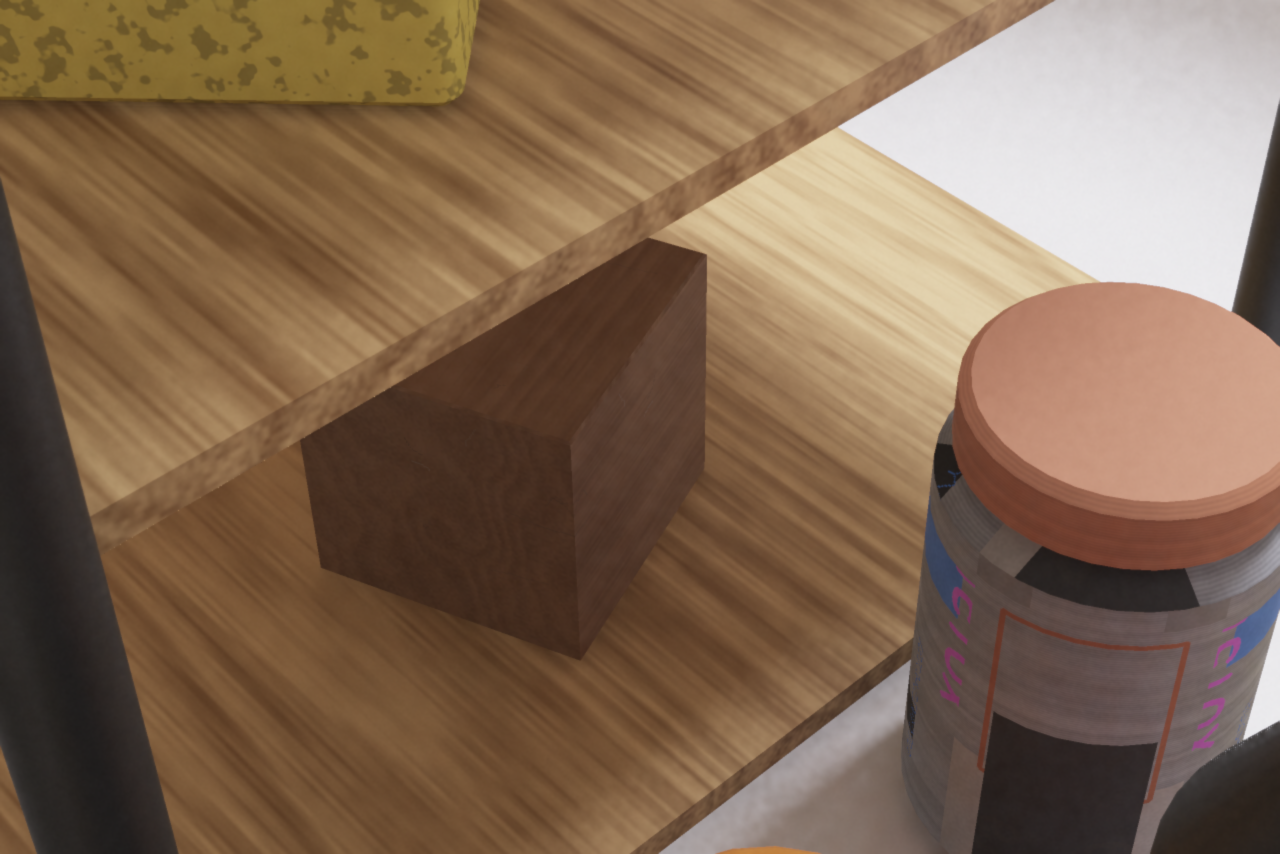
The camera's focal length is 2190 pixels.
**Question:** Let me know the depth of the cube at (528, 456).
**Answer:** 40.3 centimeters

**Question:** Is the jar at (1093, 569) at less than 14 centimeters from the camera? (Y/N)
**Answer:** N

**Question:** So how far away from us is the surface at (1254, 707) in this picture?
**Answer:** 43.5 centimeters

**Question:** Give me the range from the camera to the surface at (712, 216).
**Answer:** 54.1 centimeters

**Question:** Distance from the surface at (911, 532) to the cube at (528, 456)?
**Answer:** 9.9 centimeters

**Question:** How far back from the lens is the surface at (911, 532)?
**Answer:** 46.2 centimeters

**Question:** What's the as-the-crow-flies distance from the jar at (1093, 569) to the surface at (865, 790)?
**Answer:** 9.6 centimeters

